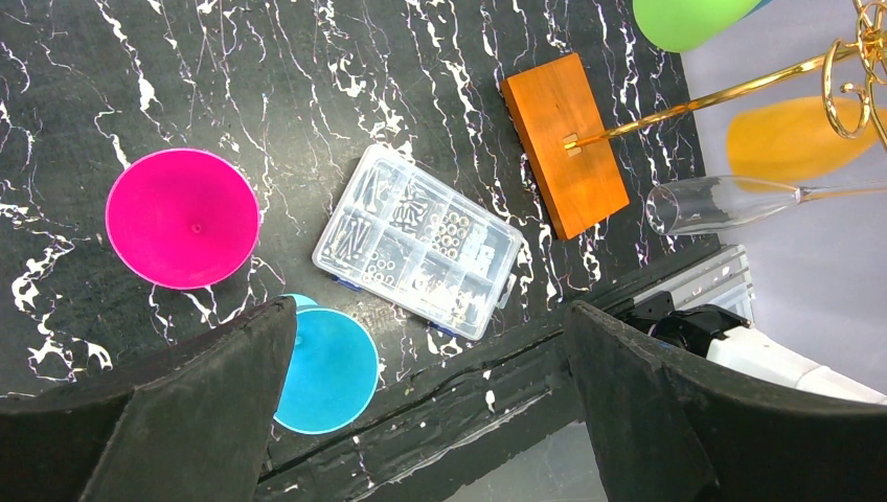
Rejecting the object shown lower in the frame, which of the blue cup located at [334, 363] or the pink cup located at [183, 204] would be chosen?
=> the pink cup
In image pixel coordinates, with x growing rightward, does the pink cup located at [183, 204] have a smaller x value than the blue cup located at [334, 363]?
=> yes
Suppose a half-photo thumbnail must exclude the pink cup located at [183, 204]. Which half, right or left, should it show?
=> right
